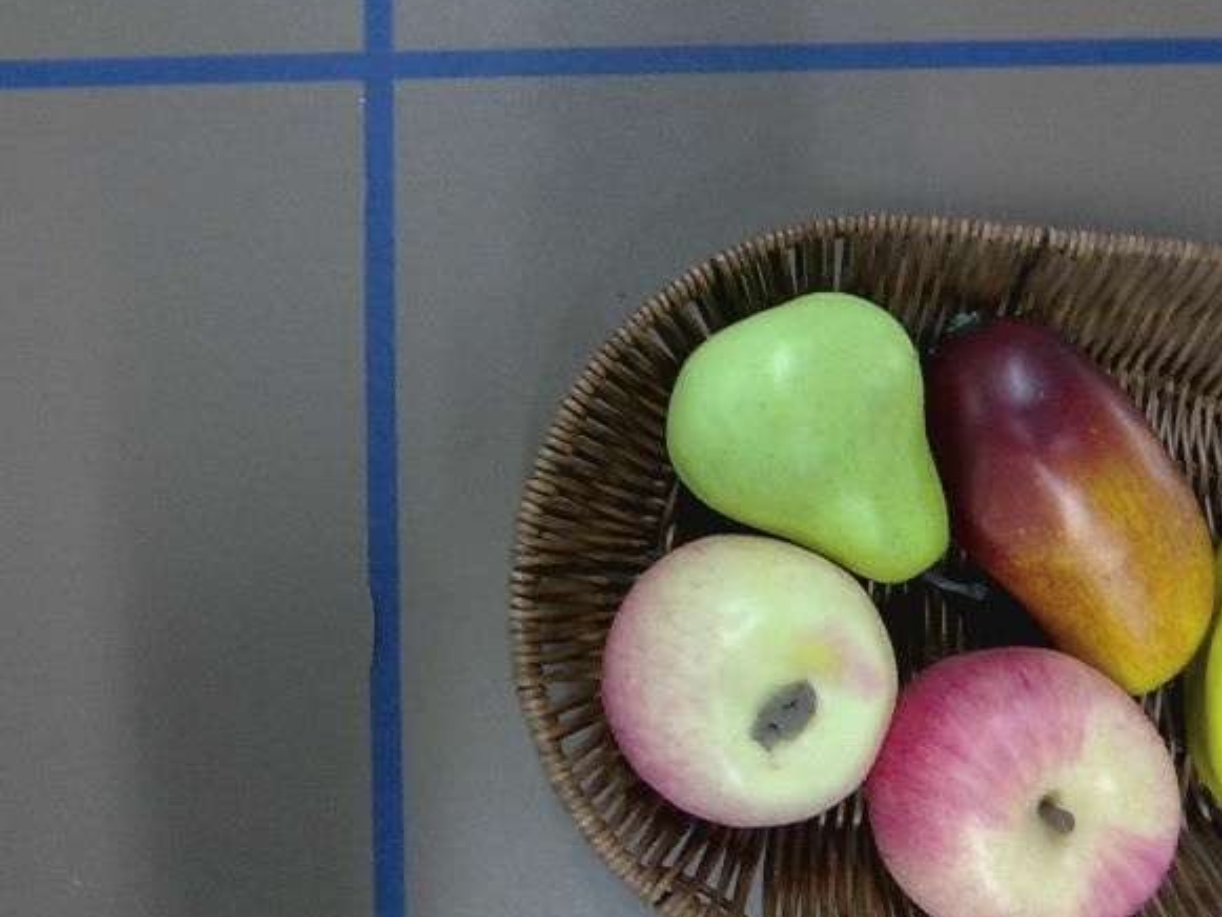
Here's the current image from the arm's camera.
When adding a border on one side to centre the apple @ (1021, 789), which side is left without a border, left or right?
left
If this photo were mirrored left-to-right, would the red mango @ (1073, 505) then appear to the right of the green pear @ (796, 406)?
no
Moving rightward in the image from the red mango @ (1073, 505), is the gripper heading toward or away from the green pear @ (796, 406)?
away from
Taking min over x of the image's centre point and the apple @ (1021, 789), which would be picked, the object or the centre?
the centre
